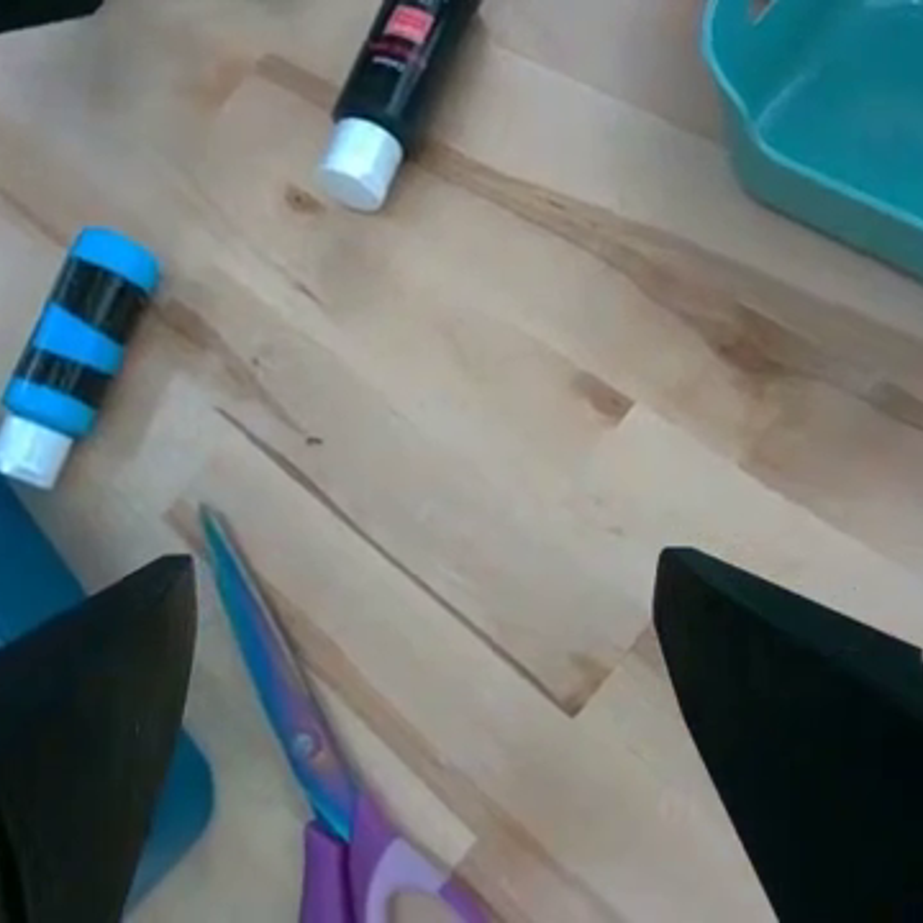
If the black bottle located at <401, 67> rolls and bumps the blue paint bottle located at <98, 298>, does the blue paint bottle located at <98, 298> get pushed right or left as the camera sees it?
Left.
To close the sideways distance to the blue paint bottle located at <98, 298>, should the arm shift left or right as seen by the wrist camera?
Left.
